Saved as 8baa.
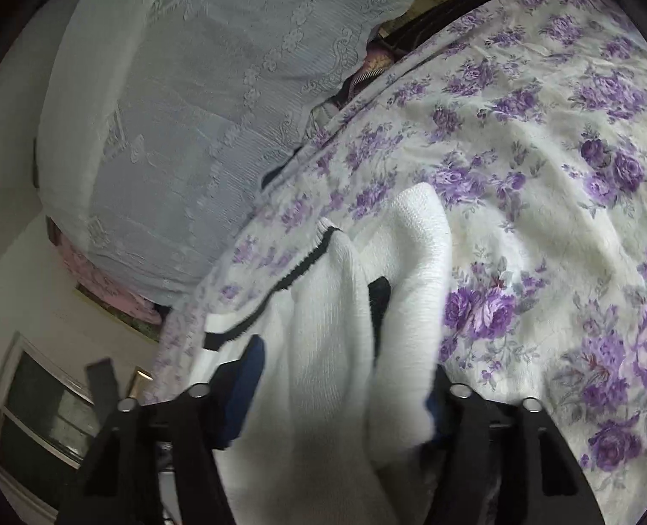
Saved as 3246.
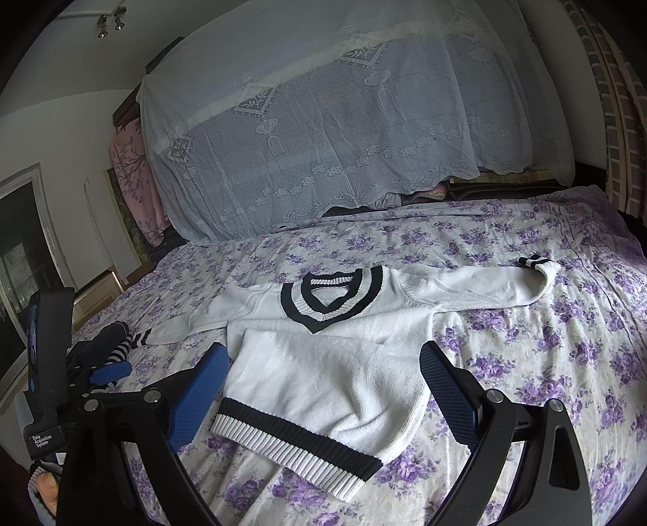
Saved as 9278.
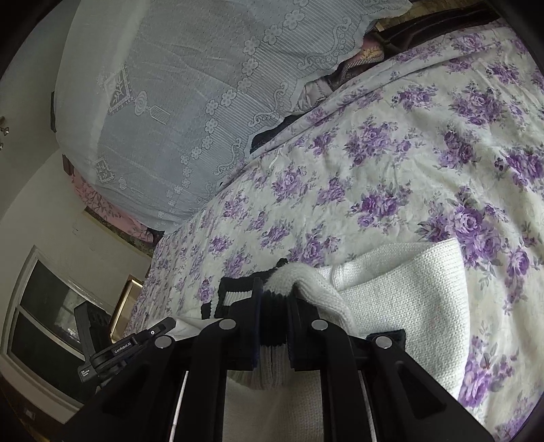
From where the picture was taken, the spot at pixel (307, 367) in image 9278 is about 2.6 inches away.
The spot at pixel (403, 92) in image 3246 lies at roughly 24.2 inches from the camera.
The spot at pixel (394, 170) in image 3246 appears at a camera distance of 30.1 inches.
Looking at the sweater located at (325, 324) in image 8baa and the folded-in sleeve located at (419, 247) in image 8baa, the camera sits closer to the folded-in sleeve.
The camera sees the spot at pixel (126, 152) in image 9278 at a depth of 25.3 inches.
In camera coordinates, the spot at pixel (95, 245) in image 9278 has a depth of 50.7 inches.
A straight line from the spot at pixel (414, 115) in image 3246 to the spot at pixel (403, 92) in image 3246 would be 3.5 inches long.
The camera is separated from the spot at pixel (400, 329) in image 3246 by 13.5 inches.
